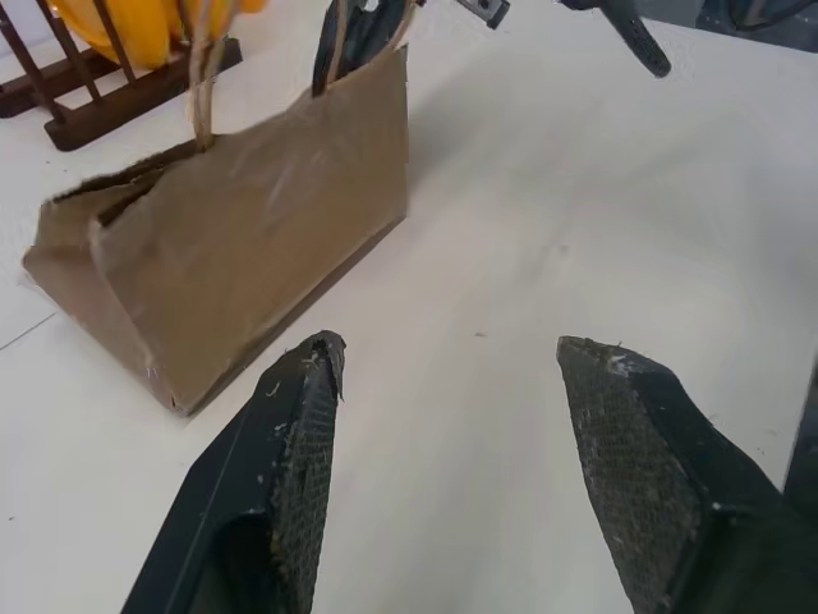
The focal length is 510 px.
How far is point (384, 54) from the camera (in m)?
0.26
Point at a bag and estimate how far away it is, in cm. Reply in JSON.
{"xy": [185, 256], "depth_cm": 22.0}
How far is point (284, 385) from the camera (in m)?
0.08
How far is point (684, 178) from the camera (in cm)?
37.7
